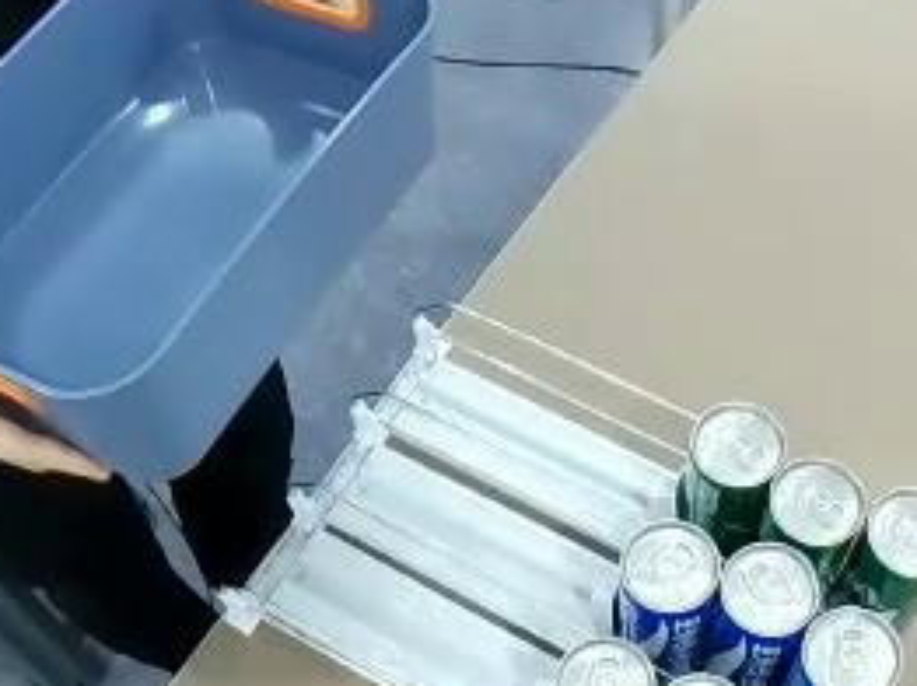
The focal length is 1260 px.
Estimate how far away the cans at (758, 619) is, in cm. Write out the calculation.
Physical size ≈ 4.7 cm
Edge pixels: (719, 601), (801, 640)
Apparent size = √((801 - 719)² + (640 - 601)²) = 91 px
Distance = focal length × physical size / apparent size = 1260 × 4.7 / 91 = 65.1 cm
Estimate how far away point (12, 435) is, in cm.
56.1
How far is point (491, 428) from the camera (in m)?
0.836
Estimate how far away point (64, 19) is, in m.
0.611
